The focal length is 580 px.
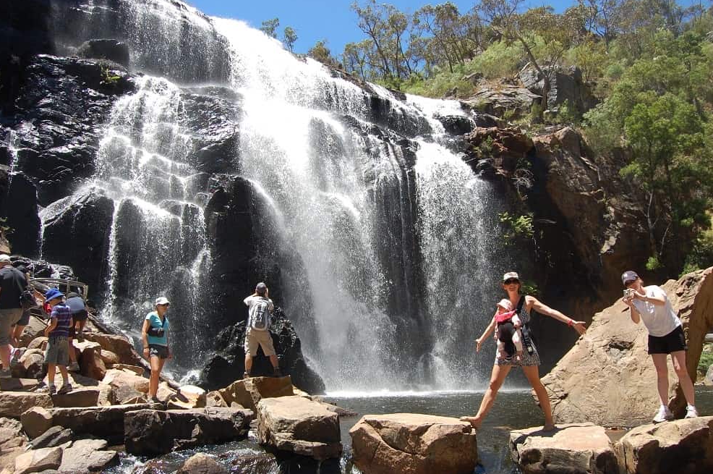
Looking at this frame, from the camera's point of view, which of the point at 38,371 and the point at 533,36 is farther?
the point at 533,36

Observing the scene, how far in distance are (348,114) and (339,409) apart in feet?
58.2

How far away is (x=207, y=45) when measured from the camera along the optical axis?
1120 inches

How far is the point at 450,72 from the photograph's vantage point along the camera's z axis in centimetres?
4934

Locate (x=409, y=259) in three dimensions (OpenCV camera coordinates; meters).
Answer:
(2.00, 0.84, 21.98)

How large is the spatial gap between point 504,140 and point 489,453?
2000cm

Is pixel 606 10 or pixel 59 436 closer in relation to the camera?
pixel 59 436

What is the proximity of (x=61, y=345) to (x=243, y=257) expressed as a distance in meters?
8.69

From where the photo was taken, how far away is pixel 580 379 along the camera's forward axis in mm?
8758

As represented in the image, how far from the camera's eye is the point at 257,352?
589 inches

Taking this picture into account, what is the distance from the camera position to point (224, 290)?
16.6m

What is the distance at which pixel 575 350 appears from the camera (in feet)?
30.3

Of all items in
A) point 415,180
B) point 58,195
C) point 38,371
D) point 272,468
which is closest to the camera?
point 272,468

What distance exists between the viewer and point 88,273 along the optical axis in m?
16.6

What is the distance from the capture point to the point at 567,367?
29.6 feet

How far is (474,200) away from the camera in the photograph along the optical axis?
2373cm

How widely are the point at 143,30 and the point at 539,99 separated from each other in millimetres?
22185

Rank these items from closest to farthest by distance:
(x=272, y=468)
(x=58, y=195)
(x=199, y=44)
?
(x=272, y=468) → (x=58, y=195) → (x=199, y=44)

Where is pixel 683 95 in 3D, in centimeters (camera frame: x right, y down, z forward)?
(1787, -774, 3187)

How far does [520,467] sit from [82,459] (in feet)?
16.9

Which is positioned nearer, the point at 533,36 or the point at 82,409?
the point at 82,409

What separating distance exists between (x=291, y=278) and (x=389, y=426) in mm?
12800

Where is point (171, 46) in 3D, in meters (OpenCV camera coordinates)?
(-8.73, -8.95, 27.49)
